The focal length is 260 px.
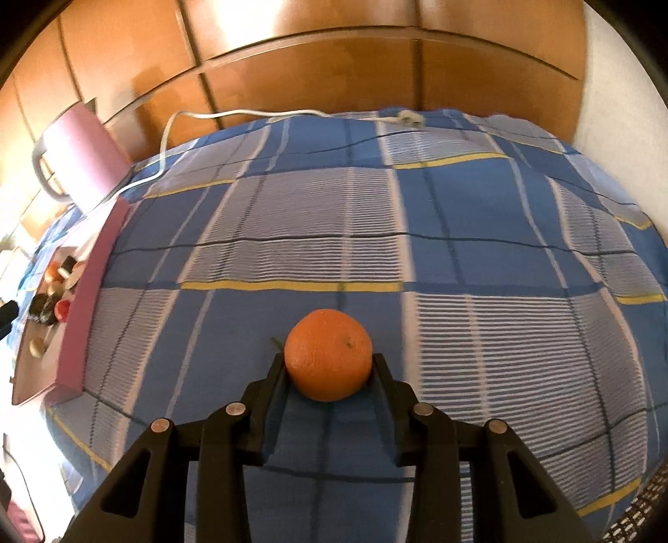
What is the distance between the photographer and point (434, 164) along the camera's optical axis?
0.738 ft

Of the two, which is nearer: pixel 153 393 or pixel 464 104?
pixel 153 393

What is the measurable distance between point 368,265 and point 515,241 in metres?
0.13

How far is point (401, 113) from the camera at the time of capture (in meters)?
0.28

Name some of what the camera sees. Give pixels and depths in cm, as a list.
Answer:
- blue plaid tablecloth (418, 209): 19.6 cm
- round orange mandarin (329, 359): 10.1 cm

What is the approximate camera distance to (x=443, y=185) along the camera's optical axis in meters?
0.21

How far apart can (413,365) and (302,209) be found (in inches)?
6.19

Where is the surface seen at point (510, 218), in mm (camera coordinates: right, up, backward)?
(162, 65, -180)

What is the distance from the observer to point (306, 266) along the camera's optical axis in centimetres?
17.5

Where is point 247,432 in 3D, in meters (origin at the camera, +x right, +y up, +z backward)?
(-0.026, -0.045, -0.070)

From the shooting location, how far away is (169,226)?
0.24 metres

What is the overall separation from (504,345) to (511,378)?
0.02 meters

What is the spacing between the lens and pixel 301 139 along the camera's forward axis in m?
0.30

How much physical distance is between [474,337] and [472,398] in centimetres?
3.6

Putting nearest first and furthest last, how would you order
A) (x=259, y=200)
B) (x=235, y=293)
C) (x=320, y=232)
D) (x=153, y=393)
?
(x=153, y=393) < (x=235, y=293) < (x=320, y=232) < (x=259, y=200)

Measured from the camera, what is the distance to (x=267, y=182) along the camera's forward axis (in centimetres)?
25.2

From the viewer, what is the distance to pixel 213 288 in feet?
0.57

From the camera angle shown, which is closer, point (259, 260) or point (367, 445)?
point (367, 445)
